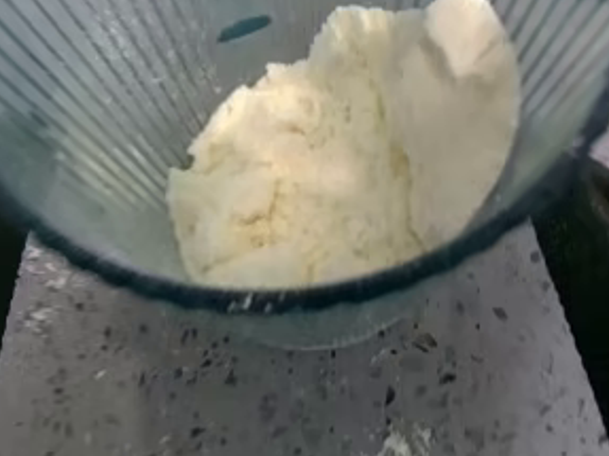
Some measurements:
<question>Which is closer: pixel (x=561, y=365), pixel (x=576, y=223)?
a: pixel (x=576, y=223)
b: pixel (x=561, y=365)</question>
<answer>a</answer>
<question>Pixel (x=357, y=389): more than 80 mm from the lens or not?
a: No
b: Yes</question>
<answer>b</answer>
<question>Tell me the distance between the camera and pixel (x=105, y=391).
a: 172 mm
b: 114 mm</question>
<answer>a</answer>
